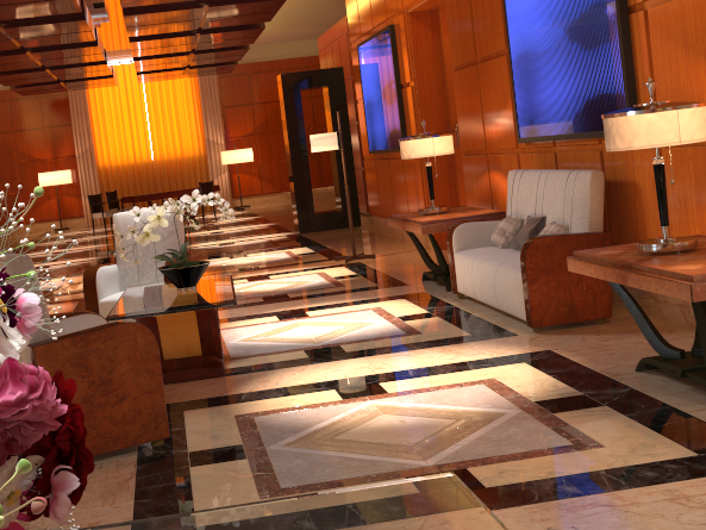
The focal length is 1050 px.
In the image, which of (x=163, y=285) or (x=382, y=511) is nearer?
(x=382, y=511)

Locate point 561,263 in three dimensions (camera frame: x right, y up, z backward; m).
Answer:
(1.25, 0.01, -6.51)

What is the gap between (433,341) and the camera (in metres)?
6.66

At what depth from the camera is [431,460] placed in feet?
13.9

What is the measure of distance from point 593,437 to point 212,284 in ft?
10.1

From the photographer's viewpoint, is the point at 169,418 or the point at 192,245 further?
the point at 192,245

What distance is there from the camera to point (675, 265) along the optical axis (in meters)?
4.58

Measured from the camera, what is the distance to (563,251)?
650 cm

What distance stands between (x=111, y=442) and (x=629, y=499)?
2240 millimetres

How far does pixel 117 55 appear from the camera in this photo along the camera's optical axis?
25553 mm

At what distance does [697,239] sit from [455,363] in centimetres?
155

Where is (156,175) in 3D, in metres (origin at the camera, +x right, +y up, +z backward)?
(-5.11, 2.32, -27.10)

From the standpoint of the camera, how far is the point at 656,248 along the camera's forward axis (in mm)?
4914

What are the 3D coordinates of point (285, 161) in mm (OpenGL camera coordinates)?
(-1800, 2745, -27807)

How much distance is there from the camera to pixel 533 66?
307 inches

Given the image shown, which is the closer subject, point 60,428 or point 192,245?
point 60,428

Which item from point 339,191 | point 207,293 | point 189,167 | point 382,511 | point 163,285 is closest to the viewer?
point 382,511

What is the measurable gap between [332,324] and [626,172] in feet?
7.62

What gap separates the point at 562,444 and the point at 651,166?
2.60m

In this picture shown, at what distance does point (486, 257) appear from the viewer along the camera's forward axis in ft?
24.5

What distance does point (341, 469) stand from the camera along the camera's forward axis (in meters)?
4.23

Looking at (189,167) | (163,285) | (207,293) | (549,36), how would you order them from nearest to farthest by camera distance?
(207,293)
(163,285)
(549,36)
(189,167)

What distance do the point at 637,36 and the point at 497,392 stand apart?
2420 mm
